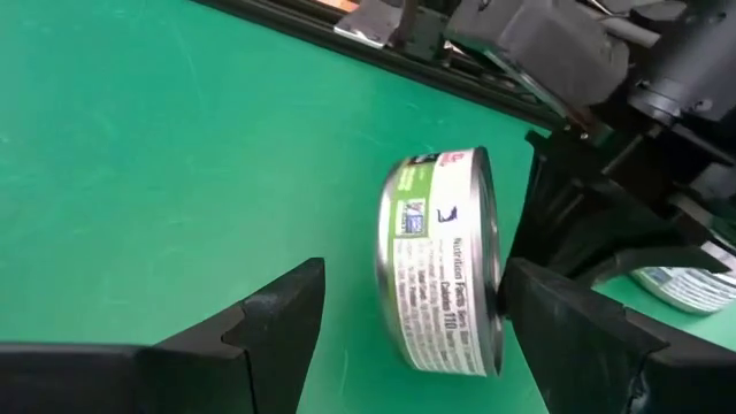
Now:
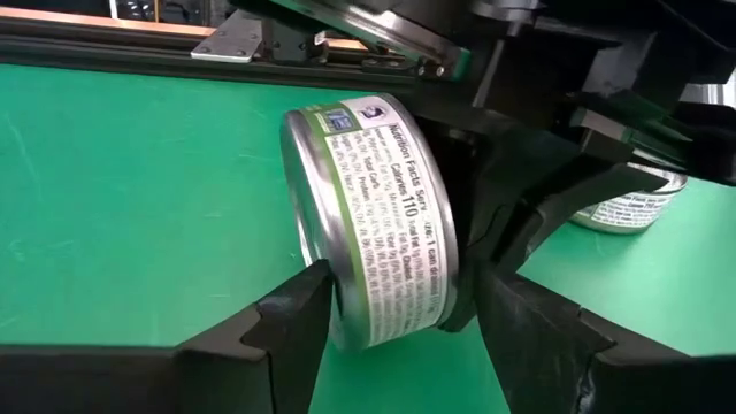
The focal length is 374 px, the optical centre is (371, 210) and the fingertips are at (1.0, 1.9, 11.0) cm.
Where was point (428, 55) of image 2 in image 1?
[576, 119]
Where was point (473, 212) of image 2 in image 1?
[561, 245]
